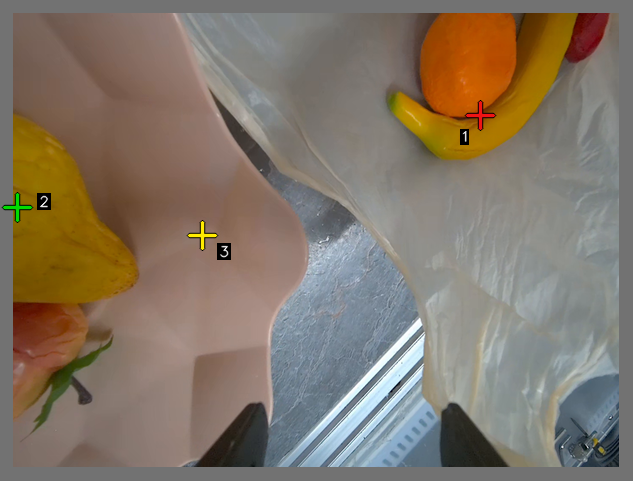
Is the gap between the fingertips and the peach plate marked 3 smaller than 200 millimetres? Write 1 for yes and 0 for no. 1
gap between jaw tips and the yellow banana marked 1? 194 millimetres
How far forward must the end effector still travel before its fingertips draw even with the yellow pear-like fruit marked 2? 28 millimetres
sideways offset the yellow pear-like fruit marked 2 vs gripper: 105 millimetres to the left
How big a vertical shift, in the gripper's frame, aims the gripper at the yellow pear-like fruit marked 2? 61 millimetres up
